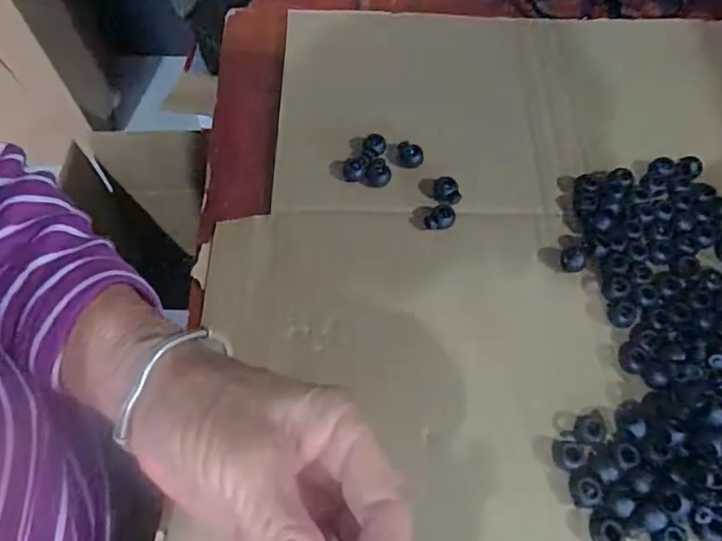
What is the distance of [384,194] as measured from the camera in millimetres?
379

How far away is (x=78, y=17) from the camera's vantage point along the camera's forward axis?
0.950 metres

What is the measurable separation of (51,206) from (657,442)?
12.78 inches

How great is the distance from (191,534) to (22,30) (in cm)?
78.0

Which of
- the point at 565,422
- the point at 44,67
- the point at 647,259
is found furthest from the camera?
the point at 44,67

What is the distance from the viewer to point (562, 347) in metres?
0.329

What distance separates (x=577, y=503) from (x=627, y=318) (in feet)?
0.366

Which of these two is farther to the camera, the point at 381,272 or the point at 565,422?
the point at 381,272

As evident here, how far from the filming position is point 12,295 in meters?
0.244

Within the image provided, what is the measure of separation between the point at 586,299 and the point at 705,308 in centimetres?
6.5

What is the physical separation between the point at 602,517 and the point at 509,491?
4.5cm

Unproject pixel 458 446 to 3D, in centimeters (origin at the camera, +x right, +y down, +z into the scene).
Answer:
(5.2, 9.5, 30.4)

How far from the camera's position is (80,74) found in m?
1.022

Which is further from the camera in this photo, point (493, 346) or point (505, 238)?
point (505, 238)

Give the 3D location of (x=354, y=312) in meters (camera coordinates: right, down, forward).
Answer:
(-0.004, 0.025, 0.336)

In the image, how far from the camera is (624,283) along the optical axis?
0.341 meters

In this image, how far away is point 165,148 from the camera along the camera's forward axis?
69.3cm

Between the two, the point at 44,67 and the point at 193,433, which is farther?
the point at 44,67

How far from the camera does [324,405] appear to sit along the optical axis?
0.208 meters

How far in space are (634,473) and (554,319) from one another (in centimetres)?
9.2

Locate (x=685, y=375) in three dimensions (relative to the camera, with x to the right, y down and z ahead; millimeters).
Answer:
(170, 55, 299)

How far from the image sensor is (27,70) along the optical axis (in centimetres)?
82.9

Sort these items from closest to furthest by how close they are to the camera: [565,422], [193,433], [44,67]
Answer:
1. [193,433]
2. [565,422]
3. [44,67]
